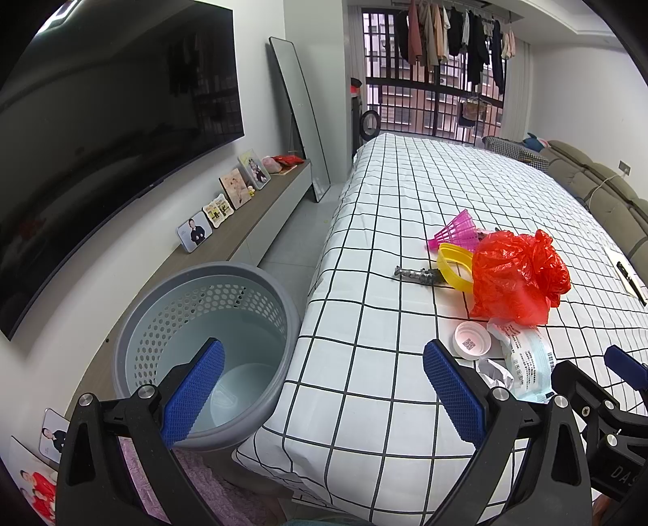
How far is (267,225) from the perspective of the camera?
1.220 metres

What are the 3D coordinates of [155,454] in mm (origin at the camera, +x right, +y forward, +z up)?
(-41, 38, -45)

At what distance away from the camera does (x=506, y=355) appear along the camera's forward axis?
171 millimetres

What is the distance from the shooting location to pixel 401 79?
2.740 m

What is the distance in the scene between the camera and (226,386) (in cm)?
40.8

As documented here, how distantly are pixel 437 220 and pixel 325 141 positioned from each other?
2040 mm

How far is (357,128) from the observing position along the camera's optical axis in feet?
8.973

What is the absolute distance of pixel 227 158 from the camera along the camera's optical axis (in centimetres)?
120.4

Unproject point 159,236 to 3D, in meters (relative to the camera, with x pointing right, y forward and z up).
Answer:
(-0.671, 0.850, 0.144)

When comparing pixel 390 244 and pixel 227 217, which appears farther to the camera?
pixel 227 217

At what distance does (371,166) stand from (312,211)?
1354 mm

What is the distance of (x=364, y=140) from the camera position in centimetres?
303.0

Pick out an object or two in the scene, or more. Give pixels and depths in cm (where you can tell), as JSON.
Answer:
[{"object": "grey perforated bin", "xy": [182, 330], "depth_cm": 36.2}, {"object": "mirror", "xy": [300, 121]}, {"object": "yellow ring", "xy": [454, 265]}, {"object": "pink shuttlecock", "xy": [456, 233], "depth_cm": 28.1}, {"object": "big TV", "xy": [101, 142]}]

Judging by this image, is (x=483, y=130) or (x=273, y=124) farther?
(x=483, y=130)

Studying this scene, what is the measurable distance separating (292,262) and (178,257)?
66.7 cm

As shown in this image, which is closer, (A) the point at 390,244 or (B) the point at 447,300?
(B) the point at 447,300

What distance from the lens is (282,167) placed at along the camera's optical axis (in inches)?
64.36

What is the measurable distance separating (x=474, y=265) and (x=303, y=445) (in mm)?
218
